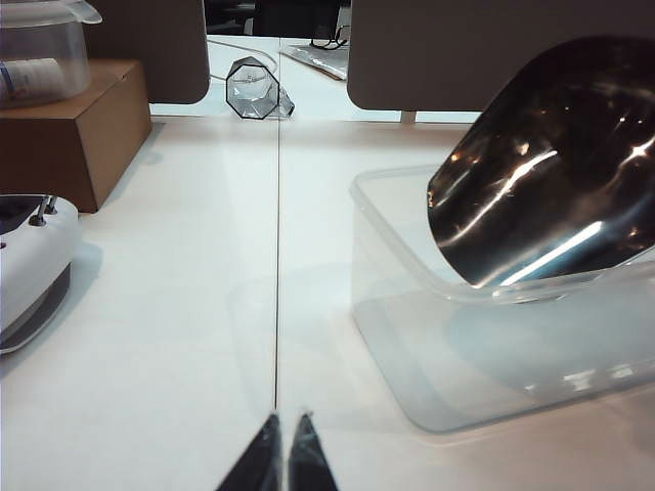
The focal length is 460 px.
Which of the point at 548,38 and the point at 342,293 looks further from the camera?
the point at 548,38

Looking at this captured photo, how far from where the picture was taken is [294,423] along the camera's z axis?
264 mm

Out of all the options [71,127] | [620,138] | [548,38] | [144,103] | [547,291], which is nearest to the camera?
[547,291]

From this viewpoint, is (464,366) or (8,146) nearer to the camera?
(464,366)

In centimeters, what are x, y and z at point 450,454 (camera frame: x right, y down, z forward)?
(6.2, 11.3, 25.3)

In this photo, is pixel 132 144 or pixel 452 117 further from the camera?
pixel 452 117

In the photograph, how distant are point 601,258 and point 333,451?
6.80 inches

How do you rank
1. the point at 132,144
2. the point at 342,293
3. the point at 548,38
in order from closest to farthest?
1. the point at 342,293
2. the point at 132,144
3. the point at 548,38

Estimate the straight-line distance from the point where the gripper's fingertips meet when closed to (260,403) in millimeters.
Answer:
190

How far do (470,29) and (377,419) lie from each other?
0.580m

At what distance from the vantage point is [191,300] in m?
0.349

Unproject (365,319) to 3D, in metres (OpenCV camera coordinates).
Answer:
(0.022, 0.054, 0.341)

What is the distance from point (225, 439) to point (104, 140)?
346mm

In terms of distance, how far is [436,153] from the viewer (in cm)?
63.3

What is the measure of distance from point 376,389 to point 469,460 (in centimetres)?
6.5

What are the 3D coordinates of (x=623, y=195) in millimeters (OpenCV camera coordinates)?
(149, -26, 241)

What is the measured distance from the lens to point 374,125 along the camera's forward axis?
0.722 metres

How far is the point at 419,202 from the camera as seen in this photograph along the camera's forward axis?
317mm

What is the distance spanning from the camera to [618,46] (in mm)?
252

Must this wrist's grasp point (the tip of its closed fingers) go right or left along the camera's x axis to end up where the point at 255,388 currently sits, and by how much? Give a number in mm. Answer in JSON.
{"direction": "left", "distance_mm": 40}

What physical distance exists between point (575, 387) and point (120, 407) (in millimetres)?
278

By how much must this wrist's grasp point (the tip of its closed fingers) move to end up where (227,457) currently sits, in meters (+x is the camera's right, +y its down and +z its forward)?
(-0.048, 0.073, 0.150)

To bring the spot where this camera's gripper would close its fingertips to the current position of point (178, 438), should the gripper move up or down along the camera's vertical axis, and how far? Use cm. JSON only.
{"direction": "down", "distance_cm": 6.6}

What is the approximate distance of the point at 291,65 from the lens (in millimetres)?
1037

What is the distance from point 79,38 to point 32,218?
0.751ft

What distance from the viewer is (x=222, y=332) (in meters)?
0.321

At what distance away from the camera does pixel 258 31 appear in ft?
7.790
